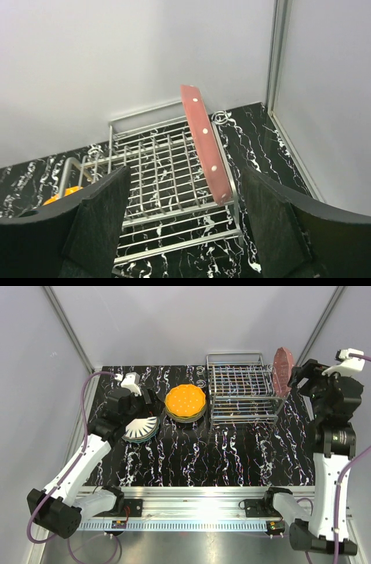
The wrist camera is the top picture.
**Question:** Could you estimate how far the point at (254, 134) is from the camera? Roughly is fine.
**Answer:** I'd say 69 cm.

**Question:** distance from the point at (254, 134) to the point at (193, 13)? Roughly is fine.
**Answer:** Close to 37 cm.

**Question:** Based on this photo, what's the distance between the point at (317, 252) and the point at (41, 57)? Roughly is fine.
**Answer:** About 65 cm.

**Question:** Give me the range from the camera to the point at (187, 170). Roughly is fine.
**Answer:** Approximately 66 cm.

